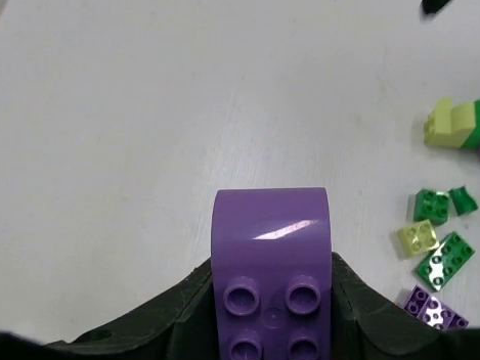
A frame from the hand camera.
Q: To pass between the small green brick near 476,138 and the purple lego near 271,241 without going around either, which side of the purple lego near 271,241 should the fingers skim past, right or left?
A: right
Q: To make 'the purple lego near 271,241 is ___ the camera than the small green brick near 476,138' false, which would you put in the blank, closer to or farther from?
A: farther from
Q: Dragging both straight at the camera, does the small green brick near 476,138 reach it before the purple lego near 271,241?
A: no
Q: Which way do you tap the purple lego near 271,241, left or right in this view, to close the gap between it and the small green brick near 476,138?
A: right
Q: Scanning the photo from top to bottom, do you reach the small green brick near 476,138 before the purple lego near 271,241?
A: yes
